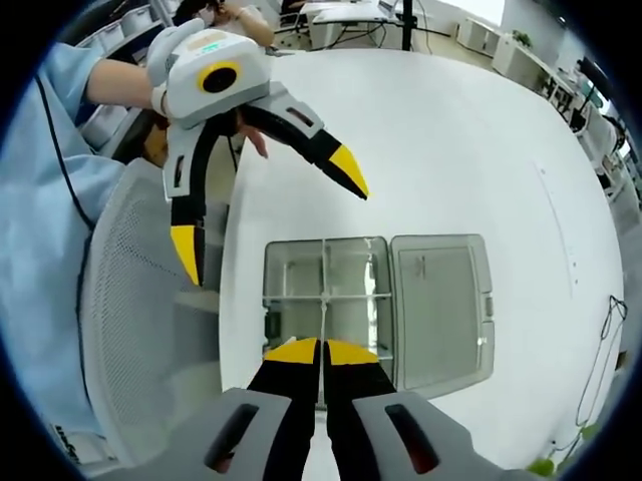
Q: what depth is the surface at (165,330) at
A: about 0.208 m
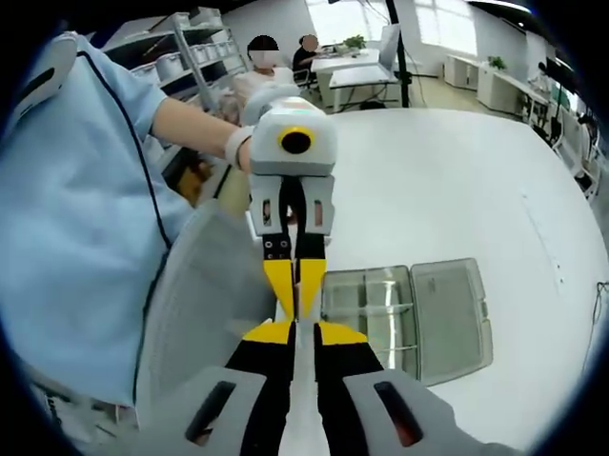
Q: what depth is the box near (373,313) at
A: about 0.251 m
